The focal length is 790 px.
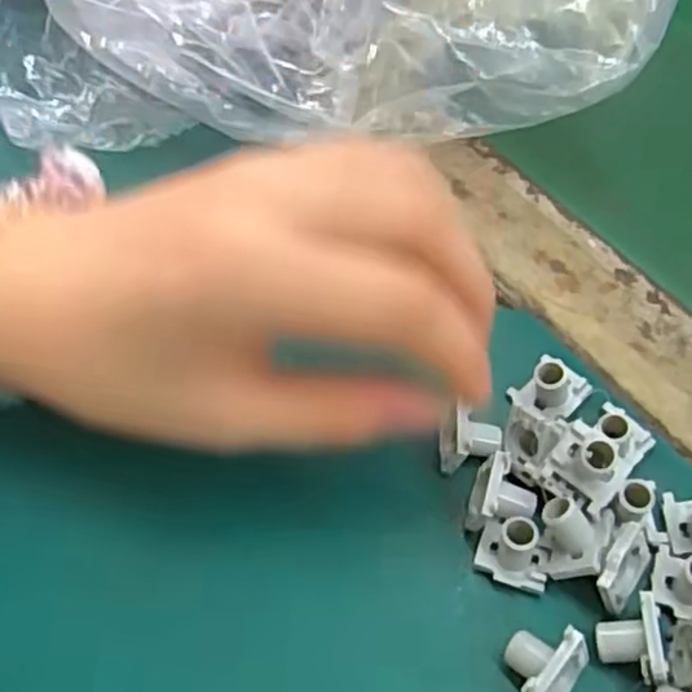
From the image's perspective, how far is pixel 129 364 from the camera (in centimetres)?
19.4

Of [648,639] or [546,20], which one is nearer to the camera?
[648,639]

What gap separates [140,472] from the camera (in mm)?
253

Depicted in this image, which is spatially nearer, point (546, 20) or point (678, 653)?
point (678, 653)

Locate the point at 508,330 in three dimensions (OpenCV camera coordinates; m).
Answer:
(0.055, -0.005, 0.260)

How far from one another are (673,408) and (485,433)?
63 mm

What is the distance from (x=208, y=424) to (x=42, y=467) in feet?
0.268

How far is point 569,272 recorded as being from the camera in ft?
0.911

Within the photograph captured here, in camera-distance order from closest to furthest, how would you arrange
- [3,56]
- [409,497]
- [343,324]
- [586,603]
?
[343,324], [586,603], [409,497], [3,56]

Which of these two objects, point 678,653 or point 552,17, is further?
point 552,17

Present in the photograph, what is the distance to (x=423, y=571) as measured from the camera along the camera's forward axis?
22.5cm

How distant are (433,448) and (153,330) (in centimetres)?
9.5

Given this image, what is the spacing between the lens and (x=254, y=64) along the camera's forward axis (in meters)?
0.315

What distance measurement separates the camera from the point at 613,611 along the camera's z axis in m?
0.206

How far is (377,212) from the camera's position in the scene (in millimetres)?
182

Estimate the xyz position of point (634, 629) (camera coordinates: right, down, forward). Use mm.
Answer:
(75, 74, 200)

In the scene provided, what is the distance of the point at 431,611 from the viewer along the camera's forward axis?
0.219 m

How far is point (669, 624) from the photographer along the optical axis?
0.207 m

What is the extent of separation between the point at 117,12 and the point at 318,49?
75mm

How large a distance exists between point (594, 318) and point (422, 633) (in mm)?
120

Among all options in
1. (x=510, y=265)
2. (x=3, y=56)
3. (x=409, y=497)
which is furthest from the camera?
(x=3, y=56)

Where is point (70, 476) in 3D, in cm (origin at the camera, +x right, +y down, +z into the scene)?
(-8.4, 4.1, 25.4)

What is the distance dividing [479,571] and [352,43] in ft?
0.657
